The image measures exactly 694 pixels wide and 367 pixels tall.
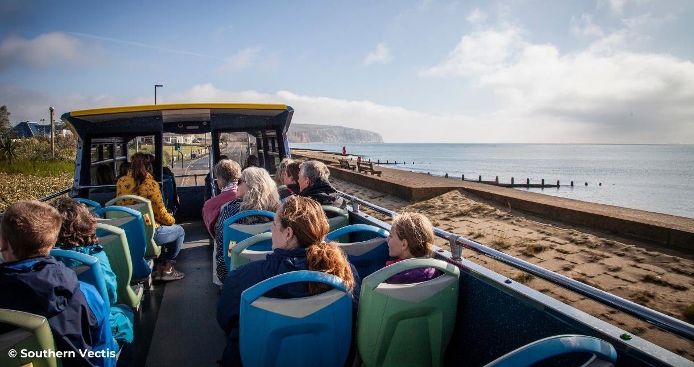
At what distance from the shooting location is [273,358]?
1.80 m

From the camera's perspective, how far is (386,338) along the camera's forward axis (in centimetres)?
198

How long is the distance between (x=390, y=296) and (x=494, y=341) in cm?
71

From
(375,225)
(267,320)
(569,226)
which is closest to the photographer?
(267,320)

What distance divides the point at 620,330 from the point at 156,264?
16.9 feet

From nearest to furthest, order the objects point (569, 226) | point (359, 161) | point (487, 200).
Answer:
point (569, 226)
point (487, 200)
point (359, 161)

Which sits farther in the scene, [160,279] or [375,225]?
[160,279]

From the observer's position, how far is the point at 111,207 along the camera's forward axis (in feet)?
12.1

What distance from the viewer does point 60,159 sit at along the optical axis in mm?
25250

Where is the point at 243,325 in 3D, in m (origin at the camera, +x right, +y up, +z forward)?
(-0.46, -0.63, 1.75)

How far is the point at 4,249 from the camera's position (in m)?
1.92

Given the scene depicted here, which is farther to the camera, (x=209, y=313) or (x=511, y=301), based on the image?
(x=209, y=313)

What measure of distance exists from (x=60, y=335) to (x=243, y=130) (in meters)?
5.80

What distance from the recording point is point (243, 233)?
317 cm

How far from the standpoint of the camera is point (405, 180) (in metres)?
19.2

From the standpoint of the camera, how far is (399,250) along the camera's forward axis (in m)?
2.55

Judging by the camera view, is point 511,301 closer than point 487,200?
Yes

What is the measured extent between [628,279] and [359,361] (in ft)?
20.1

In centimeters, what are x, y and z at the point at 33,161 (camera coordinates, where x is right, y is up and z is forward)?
(-1801, 128, 2275)

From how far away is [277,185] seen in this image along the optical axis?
598 centimetres

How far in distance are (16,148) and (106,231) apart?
2668cm

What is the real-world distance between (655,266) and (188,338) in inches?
299

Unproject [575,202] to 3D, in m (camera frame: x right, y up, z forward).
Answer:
(7.51, -0.62, 12.98)
